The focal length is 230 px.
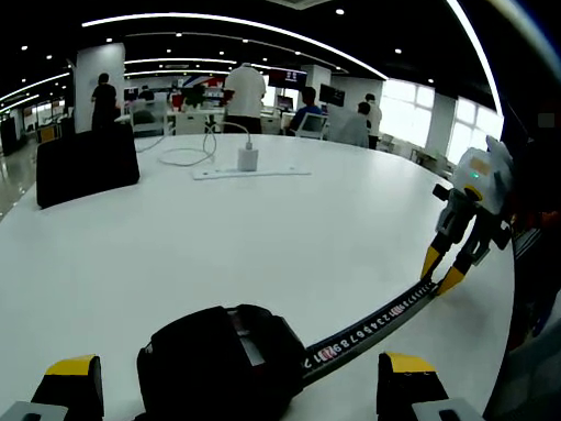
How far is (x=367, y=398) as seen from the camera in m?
0.126

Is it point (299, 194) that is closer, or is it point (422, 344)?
point (422, 344)

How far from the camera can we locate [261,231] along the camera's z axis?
1.030ft

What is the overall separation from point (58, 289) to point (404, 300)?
0.372 m

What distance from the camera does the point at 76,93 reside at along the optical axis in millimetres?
3394

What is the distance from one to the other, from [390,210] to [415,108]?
5.824 meters

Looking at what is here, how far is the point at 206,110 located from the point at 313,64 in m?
4.314

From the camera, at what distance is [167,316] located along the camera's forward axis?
16.6cm

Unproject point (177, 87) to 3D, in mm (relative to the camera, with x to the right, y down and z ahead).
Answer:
(-2570, -3386, 5179)

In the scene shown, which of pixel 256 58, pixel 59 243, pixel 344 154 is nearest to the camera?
pixel 59 243

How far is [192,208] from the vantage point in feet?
1.123

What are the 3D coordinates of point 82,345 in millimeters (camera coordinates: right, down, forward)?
(-156, 103, 112)

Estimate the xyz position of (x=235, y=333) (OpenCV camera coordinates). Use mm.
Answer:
(-16, 47, 79)

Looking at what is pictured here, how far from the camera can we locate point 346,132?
64.11 inches

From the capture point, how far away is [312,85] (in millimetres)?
5935

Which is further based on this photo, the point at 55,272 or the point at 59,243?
the point at 59,243

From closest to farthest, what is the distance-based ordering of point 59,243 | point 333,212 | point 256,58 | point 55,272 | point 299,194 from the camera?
point 55,272 → point 59,243 → point 333,212 → point 299,194 → point 256,58

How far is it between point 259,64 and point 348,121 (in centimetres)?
552.0

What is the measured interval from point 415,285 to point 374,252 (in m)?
0.085

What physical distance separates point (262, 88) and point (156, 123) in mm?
1505

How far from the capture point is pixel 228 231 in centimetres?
30.0

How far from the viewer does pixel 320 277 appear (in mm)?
248

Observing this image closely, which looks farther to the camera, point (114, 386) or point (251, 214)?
point (251, 214)
